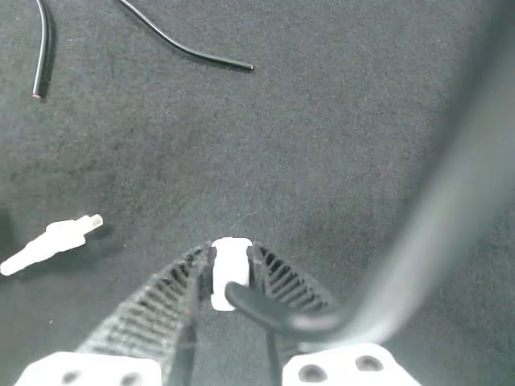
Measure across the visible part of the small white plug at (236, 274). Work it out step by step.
Physical size ≈ 1.2 cm
Edge pixels: (213, 274), (250, 274)
Size in the image = 250 - 213 = 37 px
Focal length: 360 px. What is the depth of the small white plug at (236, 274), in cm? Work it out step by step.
Depth = focal length × physical size / size in the image = 360 × 1.2 / 37 = 11.7 cm
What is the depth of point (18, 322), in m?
0.183
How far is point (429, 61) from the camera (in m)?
0.216
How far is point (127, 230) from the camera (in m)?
0.193
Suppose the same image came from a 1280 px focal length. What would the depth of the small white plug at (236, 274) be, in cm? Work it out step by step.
Depth = focal length × physical size / size in the image = 1280 × 1.2 / 37 = 41.5 cm
